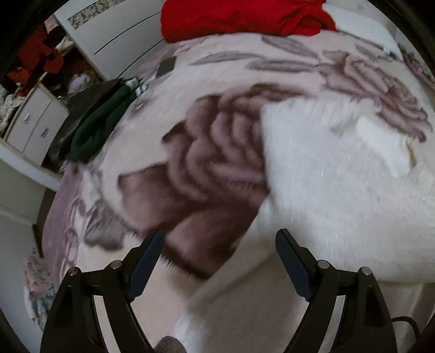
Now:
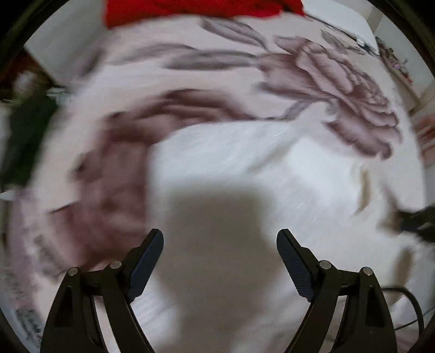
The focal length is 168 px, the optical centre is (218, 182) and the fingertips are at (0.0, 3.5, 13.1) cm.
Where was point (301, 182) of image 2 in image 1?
[369, 146]
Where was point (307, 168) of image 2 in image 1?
[370, 137]
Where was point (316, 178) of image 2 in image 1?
[378, 144]
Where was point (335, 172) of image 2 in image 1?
[389, 142]
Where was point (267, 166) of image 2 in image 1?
[346, 131]
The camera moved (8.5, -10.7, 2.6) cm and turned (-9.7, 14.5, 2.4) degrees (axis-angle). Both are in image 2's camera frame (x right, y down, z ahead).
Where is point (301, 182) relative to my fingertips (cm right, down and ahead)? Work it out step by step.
In image 1: (369, 146)
Lens distortion: too large to triangulate
Depth ≈ 21.1 cm
Right of the camera ≈ 11.4 cm
Down from the camera ≈ 0.0 cm
Offset = (right, down, depth) - fingertips = (11.4, 0.0, 21.1) - (0.0, 3.5, 13.1) = (11.4, -3.5, 8.0) cm
Between the fingers? no
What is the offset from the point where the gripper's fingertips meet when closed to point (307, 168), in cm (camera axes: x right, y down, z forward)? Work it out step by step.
In image 1: (370, 137)
Lens distortion: too large to triangulate
Depth ≈ 21.6 cm
Right of the camera ≈ 12.7 cm
Down from the camera ≈ -2.0 cm
Offset = (right, down, depth) - fingertips = (12.7, -2.0, 21.6) - (0.0, 3.5, 13.1) = (12.7, -5.5, 8.5) cm
Between the fingers? no
